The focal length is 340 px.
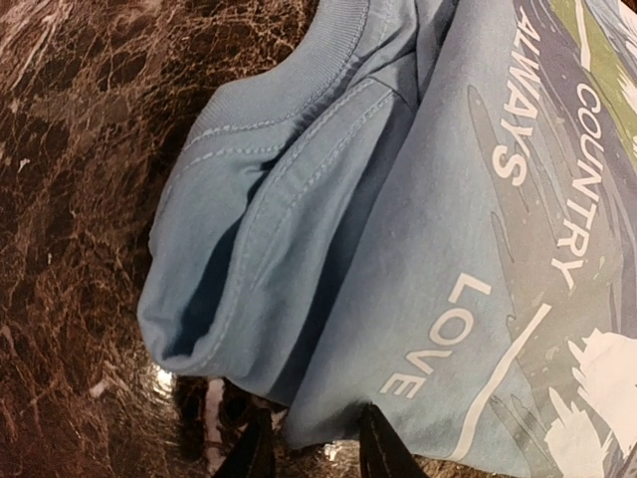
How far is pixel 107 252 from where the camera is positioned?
0.09 meters

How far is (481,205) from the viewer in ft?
0.25

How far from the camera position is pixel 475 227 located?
0.08 m

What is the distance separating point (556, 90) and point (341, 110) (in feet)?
0.24

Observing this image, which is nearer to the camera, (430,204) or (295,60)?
(430,204)

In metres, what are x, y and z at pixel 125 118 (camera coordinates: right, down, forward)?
(-0.060, -0.040, 0.095)

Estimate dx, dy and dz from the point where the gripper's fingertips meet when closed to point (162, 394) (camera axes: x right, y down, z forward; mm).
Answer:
(-50, -5, 2)

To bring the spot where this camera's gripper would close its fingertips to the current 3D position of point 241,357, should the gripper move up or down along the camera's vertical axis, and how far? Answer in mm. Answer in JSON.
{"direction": "up", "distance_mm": 23}

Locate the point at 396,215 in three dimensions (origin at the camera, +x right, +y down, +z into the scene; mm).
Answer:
(20, -6, 79)

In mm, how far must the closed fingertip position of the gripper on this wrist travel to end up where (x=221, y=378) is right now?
33

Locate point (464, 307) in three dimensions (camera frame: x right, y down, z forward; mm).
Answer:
(39, 17, 79)

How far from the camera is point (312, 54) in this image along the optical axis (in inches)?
3.91

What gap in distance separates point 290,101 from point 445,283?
6.5 cm

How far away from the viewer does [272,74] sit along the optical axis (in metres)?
0.09

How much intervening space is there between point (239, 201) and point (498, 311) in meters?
0.07

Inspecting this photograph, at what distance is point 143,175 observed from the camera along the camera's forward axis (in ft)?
0.32

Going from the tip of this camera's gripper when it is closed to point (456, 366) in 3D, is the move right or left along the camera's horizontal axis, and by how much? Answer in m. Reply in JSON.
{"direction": "right", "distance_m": 0.038}

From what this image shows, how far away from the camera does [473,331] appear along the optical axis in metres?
0.08

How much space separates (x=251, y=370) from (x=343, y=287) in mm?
35

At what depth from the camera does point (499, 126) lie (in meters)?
0.08

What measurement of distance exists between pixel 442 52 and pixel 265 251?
0.251ft

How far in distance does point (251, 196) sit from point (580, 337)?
112 mm

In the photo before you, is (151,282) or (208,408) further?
(208,408)

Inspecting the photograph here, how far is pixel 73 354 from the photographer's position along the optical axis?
0.09 metres
